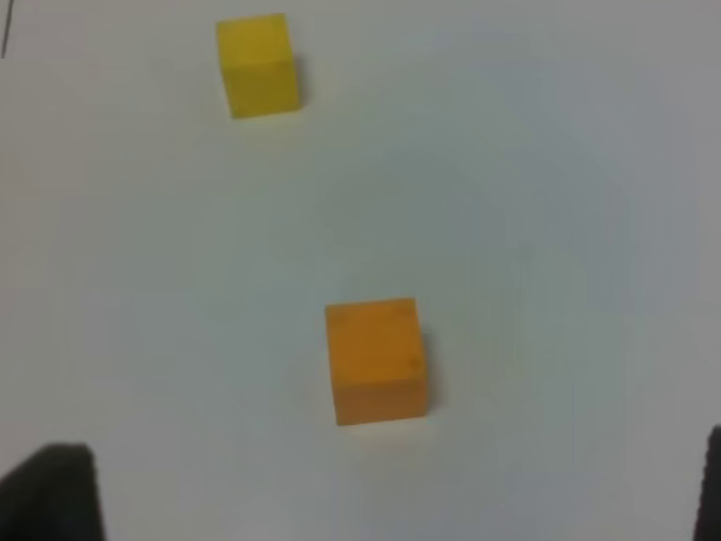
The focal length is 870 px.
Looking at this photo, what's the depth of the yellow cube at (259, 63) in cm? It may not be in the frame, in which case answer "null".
46.8cm.

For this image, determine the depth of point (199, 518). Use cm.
35.5cm.

